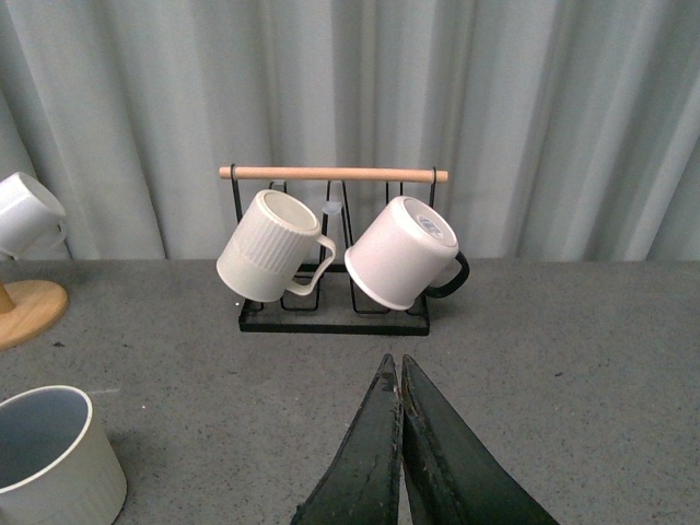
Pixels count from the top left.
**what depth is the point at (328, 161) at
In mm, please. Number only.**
583

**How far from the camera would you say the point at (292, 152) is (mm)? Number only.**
599

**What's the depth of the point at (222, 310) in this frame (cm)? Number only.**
55.3

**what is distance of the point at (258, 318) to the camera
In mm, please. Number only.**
533

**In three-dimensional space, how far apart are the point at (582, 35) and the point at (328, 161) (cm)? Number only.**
35.1

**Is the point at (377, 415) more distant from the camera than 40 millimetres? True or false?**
True

